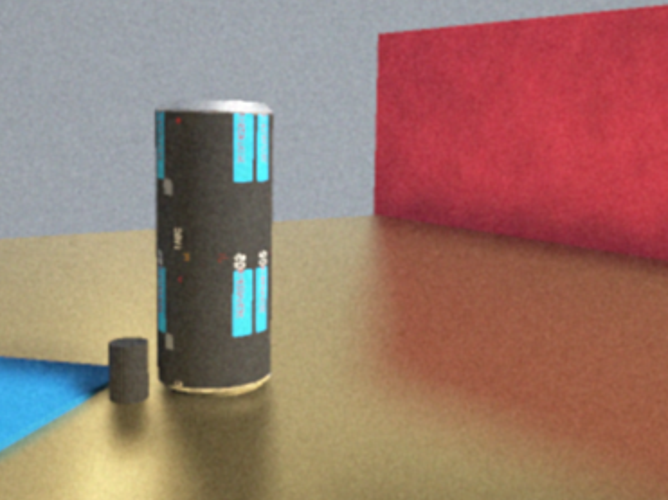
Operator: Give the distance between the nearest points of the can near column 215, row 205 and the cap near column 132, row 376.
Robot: 0.6 centimetres
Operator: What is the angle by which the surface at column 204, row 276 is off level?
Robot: 90°
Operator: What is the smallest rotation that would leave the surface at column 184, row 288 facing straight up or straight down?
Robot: 90°
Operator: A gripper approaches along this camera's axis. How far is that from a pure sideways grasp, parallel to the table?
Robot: 9°
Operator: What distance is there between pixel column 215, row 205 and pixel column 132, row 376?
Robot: 8.4 centimetres
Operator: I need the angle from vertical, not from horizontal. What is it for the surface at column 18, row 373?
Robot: 90°
